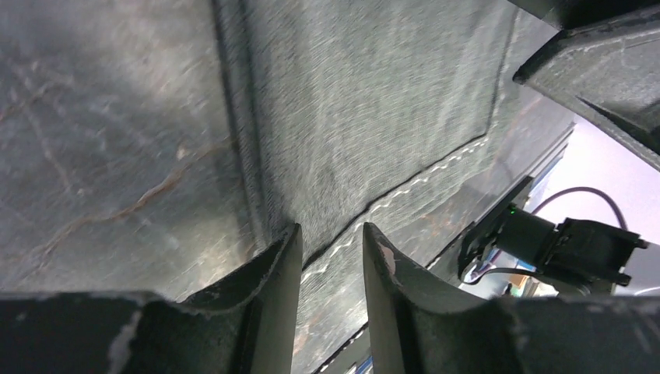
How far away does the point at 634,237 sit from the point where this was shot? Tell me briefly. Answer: Approximately 36.6cm.
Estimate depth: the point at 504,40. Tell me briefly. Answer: Roughly 25.4cm.
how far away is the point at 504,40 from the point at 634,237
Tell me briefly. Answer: 28.3cm
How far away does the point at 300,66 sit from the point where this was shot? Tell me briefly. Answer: Close to 13.2cm.
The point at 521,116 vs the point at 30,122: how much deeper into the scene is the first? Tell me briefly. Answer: The point at 521,116 sits 27.9cm further back.
